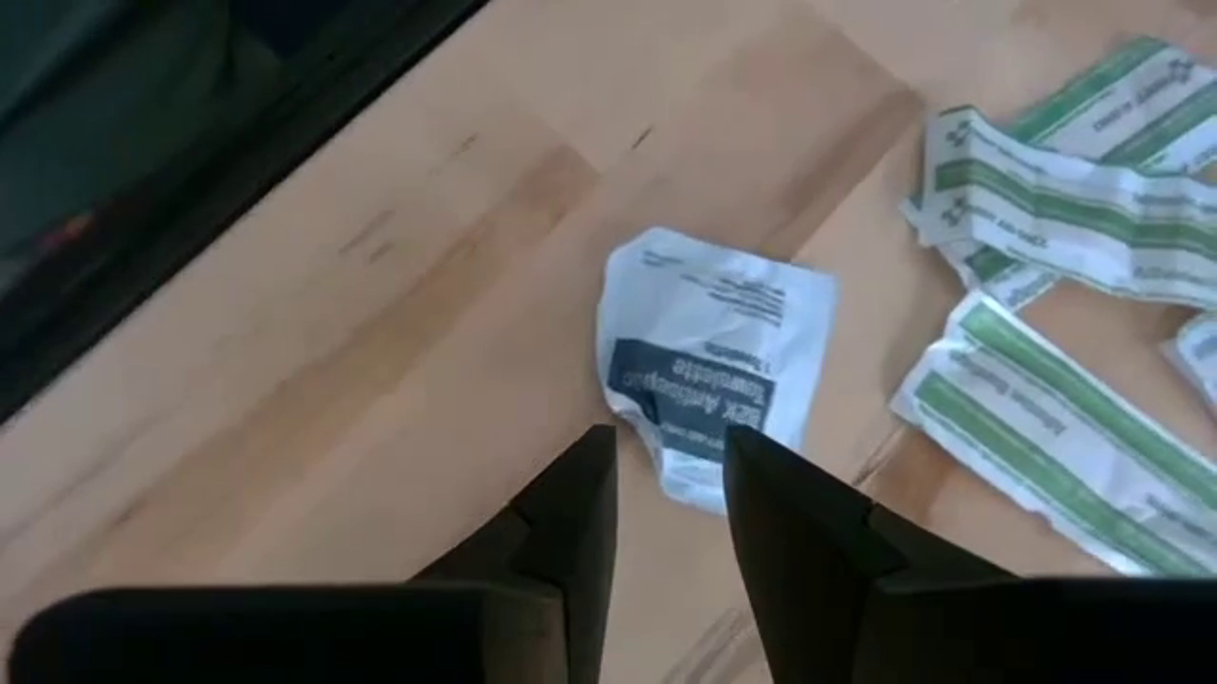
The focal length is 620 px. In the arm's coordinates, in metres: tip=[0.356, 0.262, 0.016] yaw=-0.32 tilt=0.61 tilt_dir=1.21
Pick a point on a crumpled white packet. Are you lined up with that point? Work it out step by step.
Crumpled white packet: pixel (714, 361)
Where the gripper would land if it went straight down: (669, 453)
Error right in the picture ≈ 0.010 m
Error up in the picture ≈ 0.019 m
Picture right, in the arm's axes = (cos(yaw), sin(yaw)) = (cos(-0.32), sin(-0.32)) = (0.949, -0.315)
Picture up, in the arm's axes = (-sin(yaw), cos(yaw)) = (0.315, 0.949)
Move = error right × picture right + error up × picture up = 0.010 × (0.949, -0.315) + 0.019 × (0.315, 0.949) = (0.015, 0.015) m
New position = tip + move = (0.356, 0.262) + (0.015, 0.015) = (0.371, 0.277) m
Length of the move = √(0.015² + 0.015²) = 0.021 m
Lined up (within 0.02 m)? 0.021 ≥ 0.02, so no
